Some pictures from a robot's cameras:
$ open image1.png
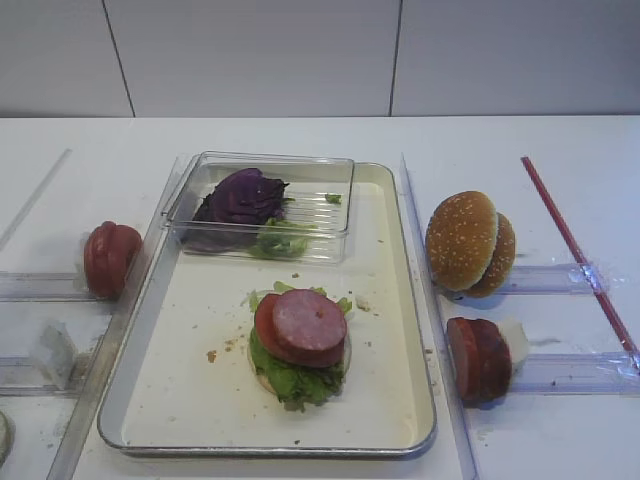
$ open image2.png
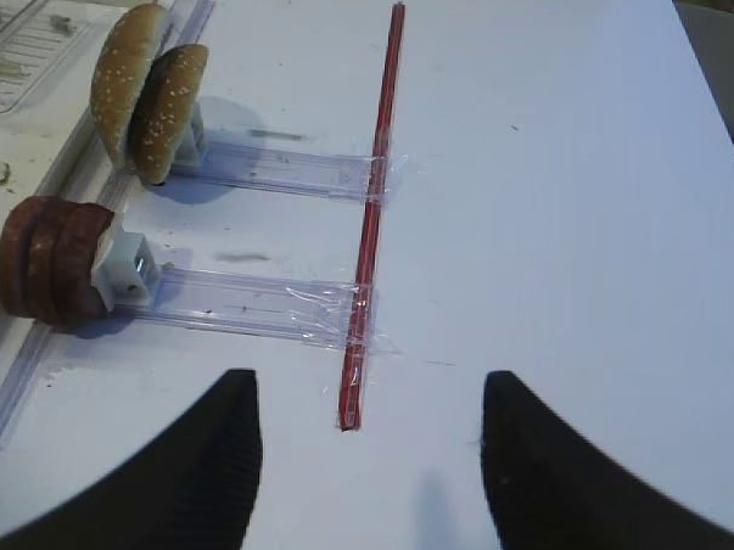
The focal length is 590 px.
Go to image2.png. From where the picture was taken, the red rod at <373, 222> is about 35 cm away.
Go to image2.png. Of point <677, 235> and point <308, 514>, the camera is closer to point <308, 514>.
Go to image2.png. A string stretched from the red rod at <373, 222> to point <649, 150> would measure 21 cm.
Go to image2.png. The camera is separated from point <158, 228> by 35 cm.
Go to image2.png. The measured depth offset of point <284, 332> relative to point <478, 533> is 5 cm.
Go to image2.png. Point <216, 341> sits 31 cm from the camera.
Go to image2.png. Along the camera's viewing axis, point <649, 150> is 41 cm out.
